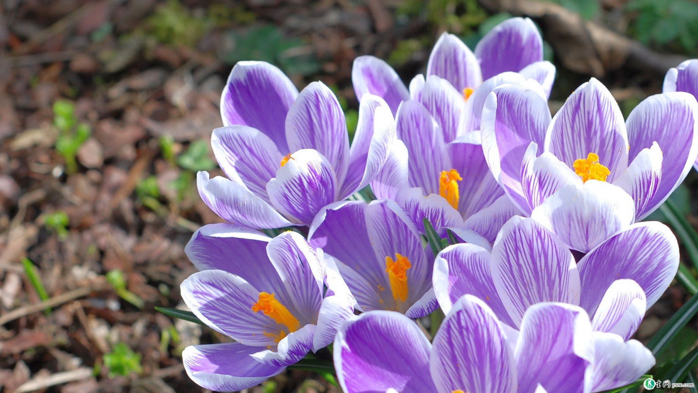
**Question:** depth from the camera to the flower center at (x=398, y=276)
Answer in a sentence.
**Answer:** I'd say 231 mm.

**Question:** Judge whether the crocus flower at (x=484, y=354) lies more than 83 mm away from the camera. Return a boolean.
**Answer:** true

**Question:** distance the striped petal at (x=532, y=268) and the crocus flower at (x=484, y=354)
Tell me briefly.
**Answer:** About 25 mm.

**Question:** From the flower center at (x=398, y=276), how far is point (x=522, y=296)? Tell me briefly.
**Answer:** approx 32 mm

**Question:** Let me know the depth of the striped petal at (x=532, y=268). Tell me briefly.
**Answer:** 212 mm or so.

